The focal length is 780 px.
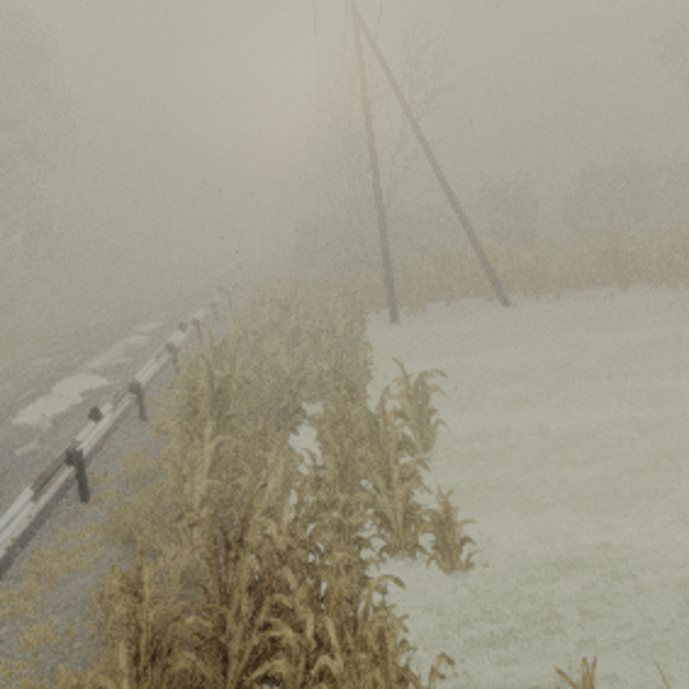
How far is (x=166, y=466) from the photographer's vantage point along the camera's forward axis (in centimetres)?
1114

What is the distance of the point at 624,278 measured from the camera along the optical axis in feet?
88.5

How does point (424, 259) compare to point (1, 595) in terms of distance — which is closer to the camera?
point (1, 595)

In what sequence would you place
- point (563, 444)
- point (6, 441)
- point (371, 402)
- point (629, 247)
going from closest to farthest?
point (563, 444), point (6, 441), point (371, 402), point (629, 247)

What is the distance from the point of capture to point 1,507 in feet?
45.1

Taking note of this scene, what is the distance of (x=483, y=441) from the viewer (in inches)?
643

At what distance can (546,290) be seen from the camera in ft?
95.5

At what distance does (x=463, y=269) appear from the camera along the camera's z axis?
30.2 metres

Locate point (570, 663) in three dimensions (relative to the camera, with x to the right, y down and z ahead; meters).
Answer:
(2.17, 3.08, 9.41)

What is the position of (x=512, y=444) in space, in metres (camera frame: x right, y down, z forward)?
(2.95, 1.64, 16.01)

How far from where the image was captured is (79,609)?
33.9ft

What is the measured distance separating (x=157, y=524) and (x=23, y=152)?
28.1 m

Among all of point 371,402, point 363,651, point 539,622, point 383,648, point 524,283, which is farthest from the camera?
point 524,283

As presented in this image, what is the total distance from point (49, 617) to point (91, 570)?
118cm

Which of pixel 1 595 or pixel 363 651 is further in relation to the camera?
pixel 1 595

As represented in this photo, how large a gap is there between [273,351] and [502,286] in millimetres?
11484

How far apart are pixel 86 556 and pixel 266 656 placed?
206 inches

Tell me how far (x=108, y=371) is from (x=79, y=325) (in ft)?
55.0

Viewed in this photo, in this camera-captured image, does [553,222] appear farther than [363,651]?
Yes

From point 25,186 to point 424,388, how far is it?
26012mm

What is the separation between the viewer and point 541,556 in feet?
38.5
